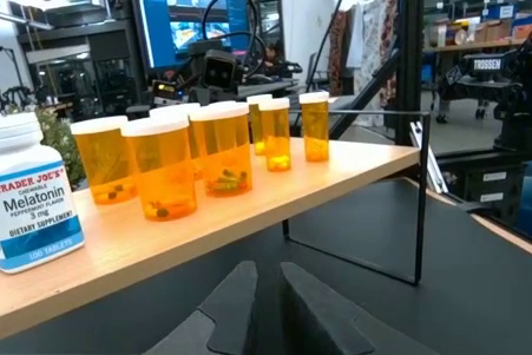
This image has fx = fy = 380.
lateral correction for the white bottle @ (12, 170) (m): left 0.122
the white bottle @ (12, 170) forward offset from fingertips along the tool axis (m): 0.094
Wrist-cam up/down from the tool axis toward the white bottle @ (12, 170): up
